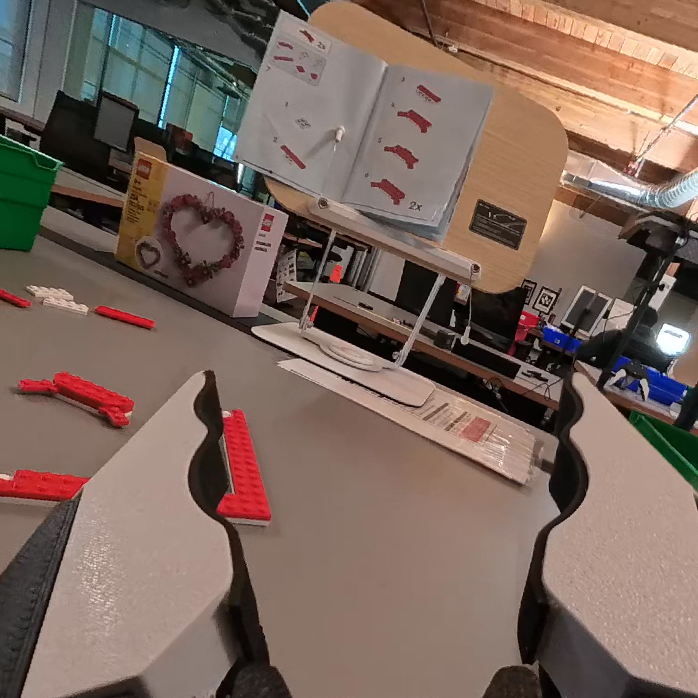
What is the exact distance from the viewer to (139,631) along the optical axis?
0.06 m

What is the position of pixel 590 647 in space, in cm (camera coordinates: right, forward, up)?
(3.2, 5.7, -3.9)

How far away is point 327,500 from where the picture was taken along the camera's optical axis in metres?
0.30

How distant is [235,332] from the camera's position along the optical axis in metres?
0.59

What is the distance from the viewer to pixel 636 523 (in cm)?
7.5

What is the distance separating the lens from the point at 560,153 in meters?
0.64

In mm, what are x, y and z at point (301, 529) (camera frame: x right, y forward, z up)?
(-24, 262, -102)

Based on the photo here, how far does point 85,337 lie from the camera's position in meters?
0.42

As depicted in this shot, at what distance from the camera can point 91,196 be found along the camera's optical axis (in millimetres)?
2424

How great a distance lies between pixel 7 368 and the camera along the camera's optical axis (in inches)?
12.82

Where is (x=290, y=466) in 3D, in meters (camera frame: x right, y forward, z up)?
(-0.036, 0.327, -0.083)

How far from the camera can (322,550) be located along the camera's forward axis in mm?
248
